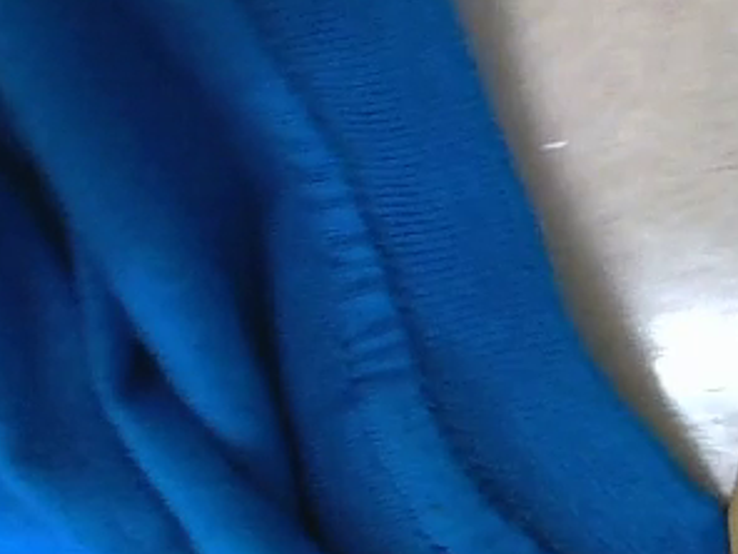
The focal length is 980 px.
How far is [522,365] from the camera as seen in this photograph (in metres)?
0.100

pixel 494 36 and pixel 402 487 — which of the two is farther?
pixel 402 487

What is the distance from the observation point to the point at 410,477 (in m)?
0.106

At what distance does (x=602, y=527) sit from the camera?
0.105 m

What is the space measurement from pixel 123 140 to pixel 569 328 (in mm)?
47

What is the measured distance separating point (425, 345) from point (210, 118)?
0.031 metres

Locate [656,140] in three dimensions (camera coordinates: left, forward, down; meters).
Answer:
(-0.024, 0.084, -0.012)

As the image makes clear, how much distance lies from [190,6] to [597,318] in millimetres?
48

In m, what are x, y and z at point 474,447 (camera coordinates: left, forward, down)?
(-0.011, 0.105, 0.017)

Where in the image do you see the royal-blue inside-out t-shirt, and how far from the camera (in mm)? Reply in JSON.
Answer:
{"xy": [3, 185], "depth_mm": 105}

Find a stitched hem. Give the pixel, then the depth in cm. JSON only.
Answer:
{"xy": [362, 310], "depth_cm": 10.0}

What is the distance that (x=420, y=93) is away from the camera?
0.089 m

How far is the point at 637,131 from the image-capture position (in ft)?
0.277

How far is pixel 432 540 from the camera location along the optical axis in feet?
0.356

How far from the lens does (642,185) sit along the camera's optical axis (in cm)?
8.7

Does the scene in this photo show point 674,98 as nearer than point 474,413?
Yes

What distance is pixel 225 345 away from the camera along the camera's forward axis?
102 mm

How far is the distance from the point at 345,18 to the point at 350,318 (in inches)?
1.19
